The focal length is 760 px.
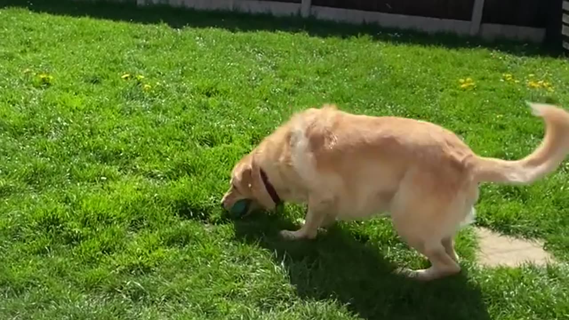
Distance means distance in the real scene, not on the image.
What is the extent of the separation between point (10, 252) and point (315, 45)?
5.97 m

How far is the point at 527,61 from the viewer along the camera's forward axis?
9531 mm

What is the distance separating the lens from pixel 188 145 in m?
5.73

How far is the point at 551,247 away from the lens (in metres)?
4.62

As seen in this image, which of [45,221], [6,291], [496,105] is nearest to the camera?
[6,291]

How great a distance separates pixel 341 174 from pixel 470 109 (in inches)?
132

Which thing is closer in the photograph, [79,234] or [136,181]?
[79,234]

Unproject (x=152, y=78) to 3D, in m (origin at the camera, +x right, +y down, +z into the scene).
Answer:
(-1.27, -0.78, 7.29)

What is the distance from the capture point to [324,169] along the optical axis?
13.7 ft

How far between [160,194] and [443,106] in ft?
11.0

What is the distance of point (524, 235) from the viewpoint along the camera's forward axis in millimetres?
4781

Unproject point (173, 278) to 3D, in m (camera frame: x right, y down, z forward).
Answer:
(-0.59, 0.62, 3.97)

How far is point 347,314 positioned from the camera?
3.74 meters

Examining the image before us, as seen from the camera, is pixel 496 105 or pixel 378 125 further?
pixel 496 105

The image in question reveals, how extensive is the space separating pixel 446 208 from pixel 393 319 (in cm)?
62

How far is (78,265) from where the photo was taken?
4.02 metres

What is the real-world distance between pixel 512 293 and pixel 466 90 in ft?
13.6

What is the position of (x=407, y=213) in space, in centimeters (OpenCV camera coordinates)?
(64, 28, 391)

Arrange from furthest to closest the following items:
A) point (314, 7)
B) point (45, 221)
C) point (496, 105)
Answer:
point (314, 7)
point (496, 105)
point (45, 221)

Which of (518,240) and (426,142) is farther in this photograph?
(518,240)

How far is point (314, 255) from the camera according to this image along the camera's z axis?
4.32 m

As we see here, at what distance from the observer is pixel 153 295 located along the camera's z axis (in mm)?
3805

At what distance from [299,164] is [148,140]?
1.84m
